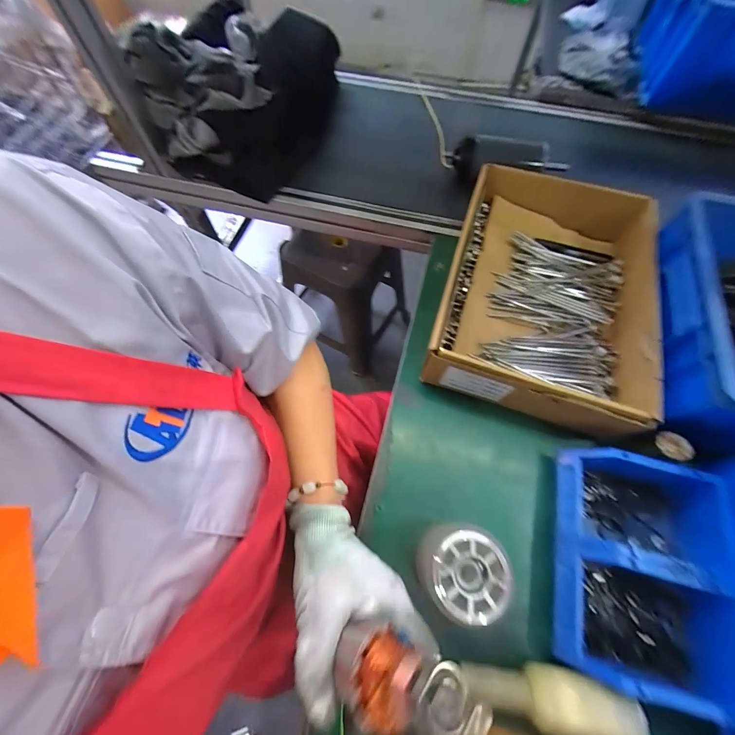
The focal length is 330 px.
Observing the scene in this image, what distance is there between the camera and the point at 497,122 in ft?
2.83

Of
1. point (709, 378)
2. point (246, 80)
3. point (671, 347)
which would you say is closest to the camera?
point (709, 378)

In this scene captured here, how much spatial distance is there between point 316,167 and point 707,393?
77.2 cm

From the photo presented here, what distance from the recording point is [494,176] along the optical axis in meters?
0.55

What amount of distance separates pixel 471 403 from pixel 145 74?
78.6 cm

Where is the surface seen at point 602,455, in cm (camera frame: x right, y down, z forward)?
(27.3, 10.2, 37.8)

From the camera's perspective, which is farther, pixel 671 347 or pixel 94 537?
pixel 671 347

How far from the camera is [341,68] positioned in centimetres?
84.1

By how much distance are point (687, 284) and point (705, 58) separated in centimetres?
68.4

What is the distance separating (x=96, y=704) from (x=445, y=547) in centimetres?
26.9

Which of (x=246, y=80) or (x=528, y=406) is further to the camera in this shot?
(x=246, y=80)

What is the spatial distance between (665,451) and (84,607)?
53.3 cm

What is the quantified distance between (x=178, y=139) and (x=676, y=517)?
0.93 m

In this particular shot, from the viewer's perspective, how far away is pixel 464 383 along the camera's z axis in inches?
16.86

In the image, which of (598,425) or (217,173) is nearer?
(598,425)

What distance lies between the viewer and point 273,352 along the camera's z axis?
0.28 meters

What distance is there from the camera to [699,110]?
2.615 feet

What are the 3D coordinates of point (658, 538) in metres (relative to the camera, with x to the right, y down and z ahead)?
(0.352, 0.207, 0.394)

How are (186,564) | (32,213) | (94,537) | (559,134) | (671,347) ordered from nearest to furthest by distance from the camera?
1. (32,213)
2. (94,537)
3. (186,564)
4. (671,347)
5. (559,134)

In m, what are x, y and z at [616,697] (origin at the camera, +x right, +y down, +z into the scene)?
(0.231, 0.306, 0.302)

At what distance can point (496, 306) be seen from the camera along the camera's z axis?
481 mm

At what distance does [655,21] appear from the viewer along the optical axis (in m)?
0.76

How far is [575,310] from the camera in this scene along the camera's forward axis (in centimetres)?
48.3
